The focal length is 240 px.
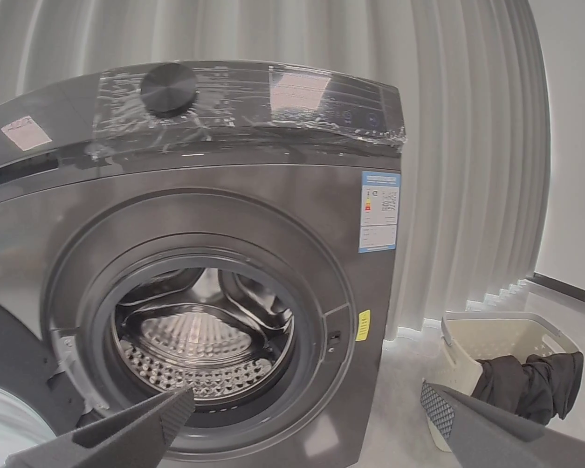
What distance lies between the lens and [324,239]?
0.30m

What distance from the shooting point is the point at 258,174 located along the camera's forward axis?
265 mm

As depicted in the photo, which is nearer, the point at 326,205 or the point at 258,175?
the point at 258,175

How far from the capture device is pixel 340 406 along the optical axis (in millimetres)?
373

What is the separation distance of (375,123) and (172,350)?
62.6 centimetres

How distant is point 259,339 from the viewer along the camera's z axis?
0.62 m

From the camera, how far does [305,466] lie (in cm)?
38.3

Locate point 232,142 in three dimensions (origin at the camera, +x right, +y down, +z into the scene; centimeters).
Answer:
(-6.3, -9.6, 24.7)

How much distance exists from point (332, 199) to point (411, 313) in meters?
1.00

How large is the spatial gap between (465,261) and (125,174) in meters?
1.45

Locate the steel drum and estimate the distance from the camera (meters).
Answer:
(201, 340), 0.560 meters

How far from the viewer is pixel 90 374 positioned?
240mm

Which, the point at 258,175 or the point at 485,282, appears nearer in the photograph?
the point at 258,175

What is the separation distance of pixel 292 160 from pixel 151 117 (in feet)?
0.51

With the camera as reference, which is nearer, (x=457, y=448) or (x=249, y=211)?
(x=457, y=448)

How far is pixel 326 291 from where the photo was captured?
0.32 m

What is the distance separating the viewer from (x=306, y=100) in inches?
10.35

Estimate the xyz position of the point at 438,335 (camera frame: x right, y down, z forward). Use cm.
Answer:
(73.3, 49.2, 101.5)
